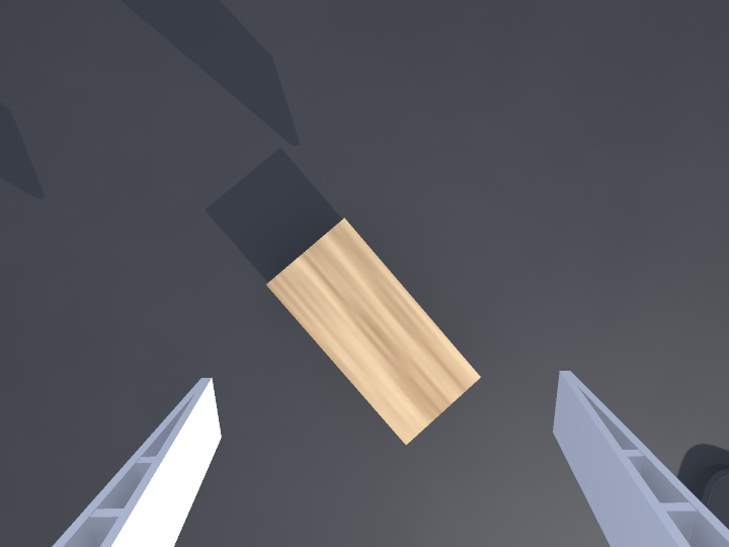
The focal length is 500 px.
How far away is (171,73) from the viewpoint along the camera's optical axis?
18.0 cm

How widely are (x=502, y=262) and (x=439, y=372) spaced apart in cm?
5.1

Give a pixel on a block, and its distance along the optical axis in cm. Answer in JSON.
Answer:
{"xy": [374, 330], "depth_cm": 16.5}

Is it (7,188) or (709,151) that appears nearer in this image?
(7,188)

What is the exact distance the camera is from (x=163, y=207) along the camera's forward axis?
0.586ft

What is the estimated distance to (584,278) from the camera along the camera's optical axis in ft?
0.630

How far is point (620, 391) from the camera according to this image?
0.192m

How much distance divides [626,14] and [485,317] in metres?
0.130

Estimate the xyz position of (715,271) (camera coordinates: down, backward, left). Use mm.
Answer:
(-1, -197, -137)

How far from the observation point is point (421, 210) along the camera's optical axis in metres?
0.187

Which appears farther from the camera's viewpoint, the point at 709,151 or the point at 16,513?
the point at 709,151

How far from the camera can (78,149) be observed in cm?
17.6

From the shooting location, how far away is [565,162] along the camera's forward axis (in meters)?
0.192

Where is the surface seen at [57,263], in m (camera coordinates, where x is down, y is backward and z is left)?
(-0.003, -0.175, 0.107)

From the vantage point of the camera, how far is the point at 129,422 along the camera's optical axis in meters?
0.176

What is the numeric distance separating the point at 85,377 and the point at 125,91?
0.333ft

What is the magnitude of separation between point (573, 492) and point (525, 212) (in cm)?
10.8
